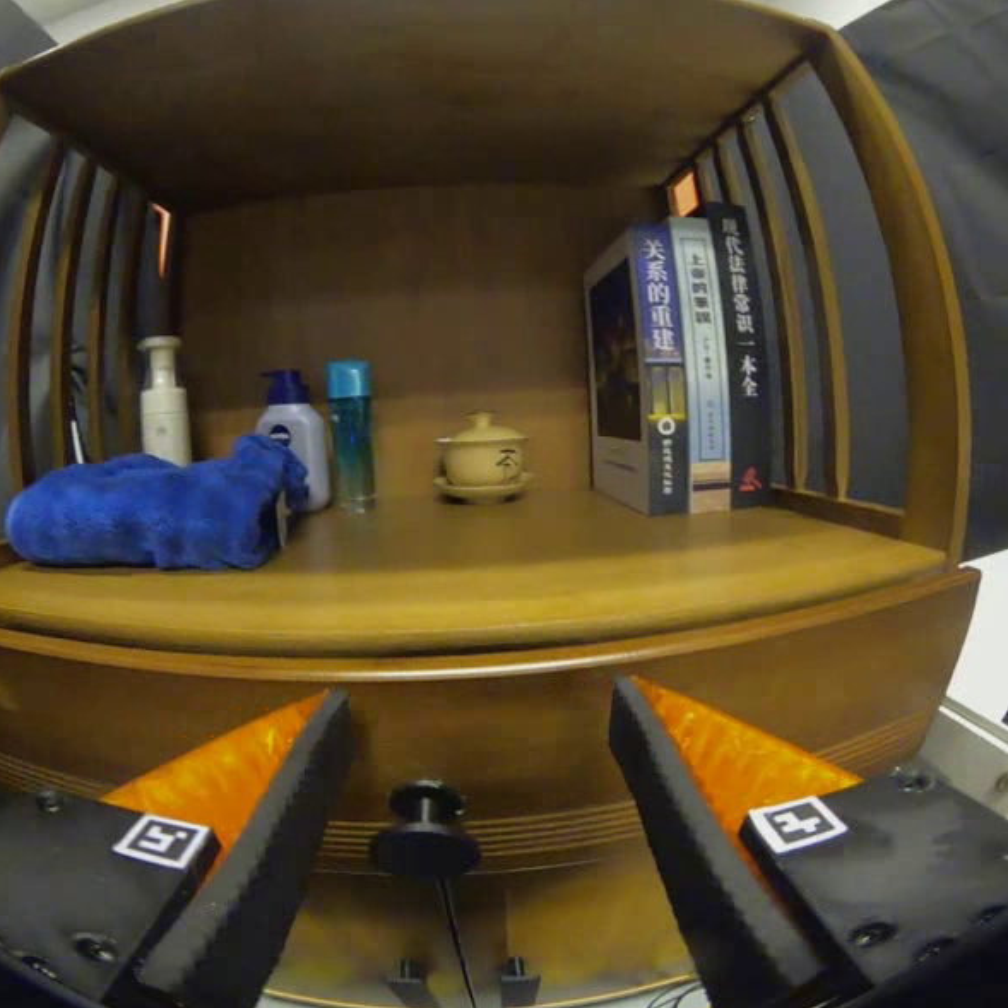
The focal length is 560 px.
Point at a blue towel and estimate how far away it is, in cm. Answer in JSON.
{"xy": [156, 510], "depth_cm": 26.5}
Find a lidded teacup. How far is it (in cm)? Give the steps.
Location: (483, 454)
Opposite edges: (438, 458), (524, 458)
Span in pixels = 524 − 438 = 86 px
Actual span ≈ 7.4 cm
Depth = focal length × actual span / span in pixels = 560 × 7.4 / 86 = 48.2 cm
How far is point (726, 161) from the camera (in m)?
0.383
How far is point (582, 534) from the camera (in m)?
0.348
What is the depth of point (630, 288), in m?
0.395
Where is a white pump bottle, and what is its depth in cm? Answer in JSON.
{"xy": [163, 399], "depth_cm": 44.6}
